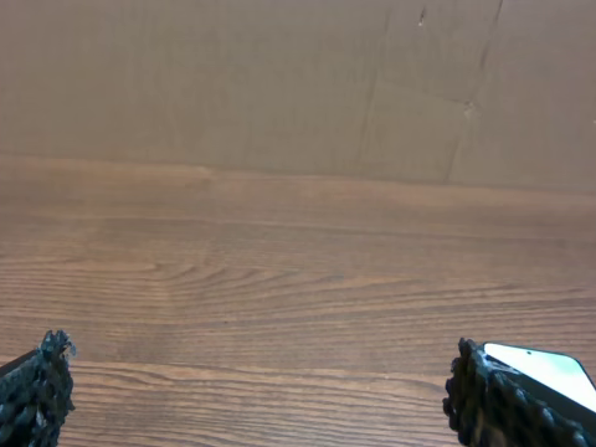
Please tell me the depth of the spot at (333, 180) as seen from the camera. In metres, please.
0.616 meters

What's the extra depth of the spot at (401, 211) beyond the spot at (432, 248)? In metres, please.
0.074 meters

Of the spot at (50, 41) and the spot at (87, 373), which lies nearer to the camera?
The spot at (87, 373)

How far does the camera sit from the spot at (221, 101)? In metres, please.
0.566 meters

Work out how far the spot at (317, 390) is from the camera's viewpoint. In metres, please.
0.289 meters

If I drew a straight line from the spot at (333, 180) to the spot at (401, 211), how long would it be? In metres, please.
0.118 meters

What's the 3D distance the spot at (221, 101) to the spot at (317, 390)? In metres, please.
0.421 meters

